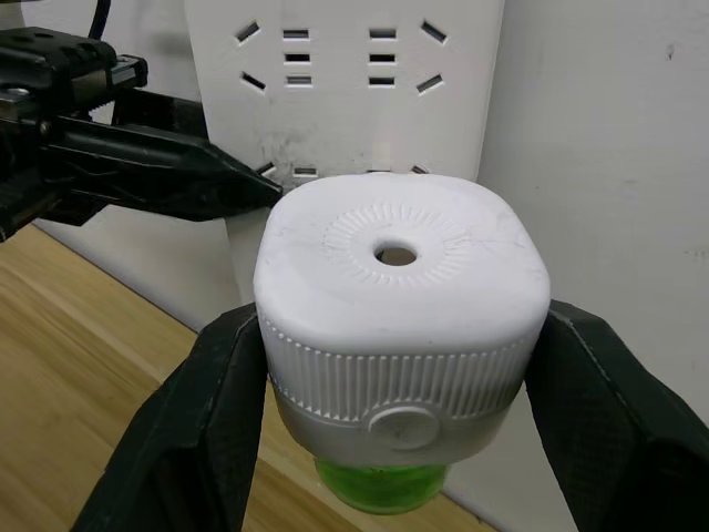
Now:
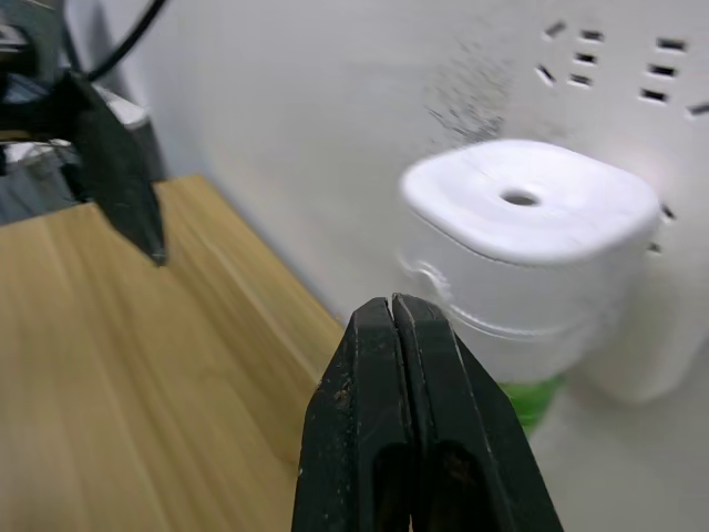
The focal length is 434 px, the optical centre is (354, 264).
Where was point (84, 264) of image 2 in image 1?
out of view
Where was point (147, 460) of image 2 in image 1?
out of view
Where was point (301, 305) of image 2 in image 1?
[152, 320]
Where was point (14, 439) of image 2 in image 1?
out of view
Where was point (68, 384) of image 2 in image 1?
out of view
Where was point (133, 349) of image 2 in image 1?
out of view
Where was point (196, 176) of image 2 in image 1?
hidden
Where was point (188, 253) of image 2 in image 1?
[3, 293]
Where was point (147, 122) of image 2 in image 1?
out of view
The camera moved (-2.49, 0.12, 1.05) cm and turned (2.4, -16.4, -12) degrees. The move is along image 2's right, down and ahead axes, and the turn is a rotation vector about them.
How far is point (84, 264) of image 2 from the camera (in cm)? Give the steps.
Match in image 1: out of view, so can't triangulate
Depth ≈ 45.6 cm
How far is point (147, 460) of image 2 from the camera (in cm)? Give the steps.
Match in image 1: out of view, so can't triangulate
Depth ≈ 30.2 cm
